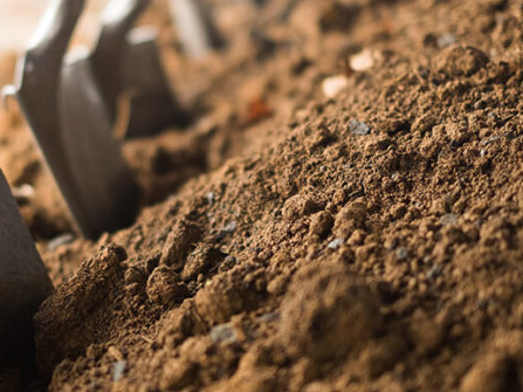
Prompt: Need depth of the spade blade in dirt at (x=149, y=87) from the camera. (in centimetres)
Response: 133.5 centimetres.

